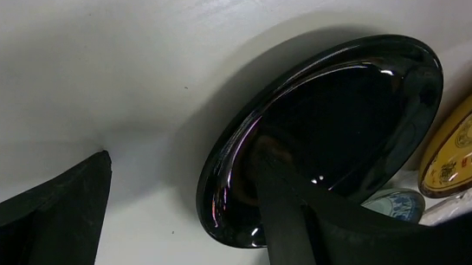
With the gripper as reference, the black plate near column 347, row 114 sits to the right.
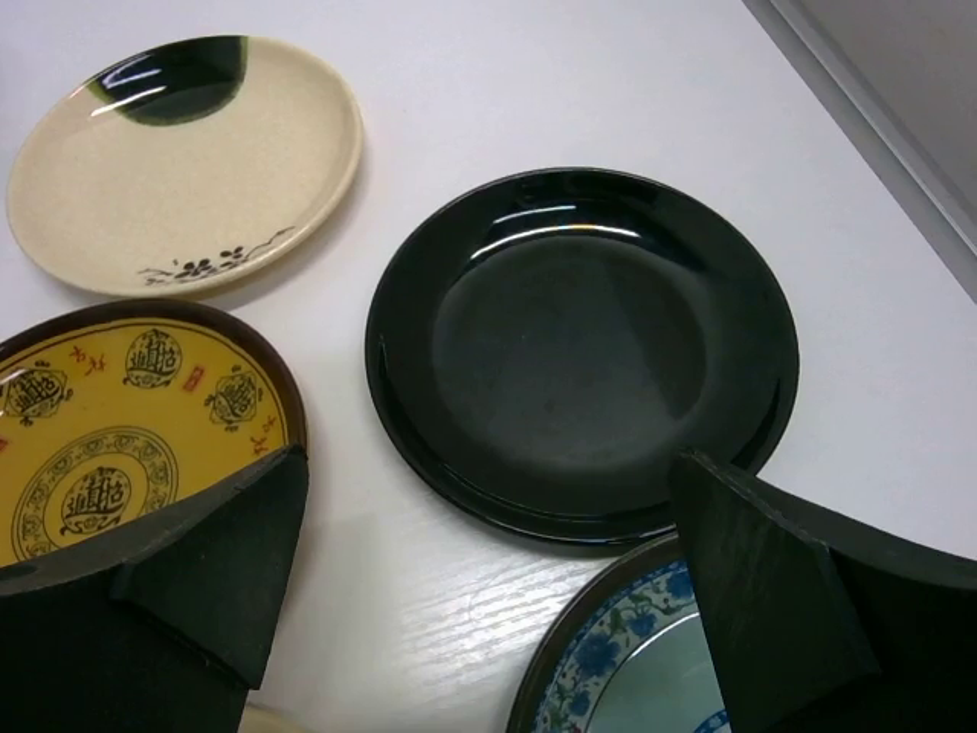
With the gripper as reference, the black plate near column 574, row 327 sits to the right.
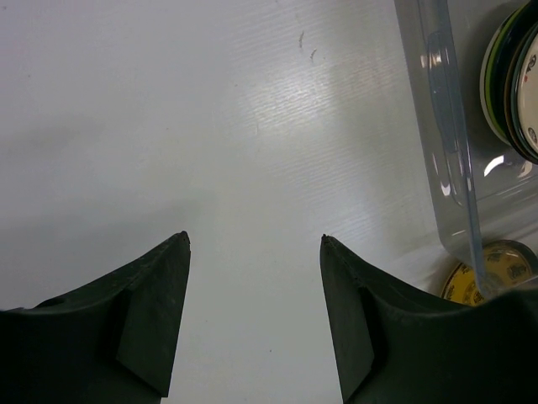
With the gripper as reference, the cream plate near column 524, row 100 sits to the right.
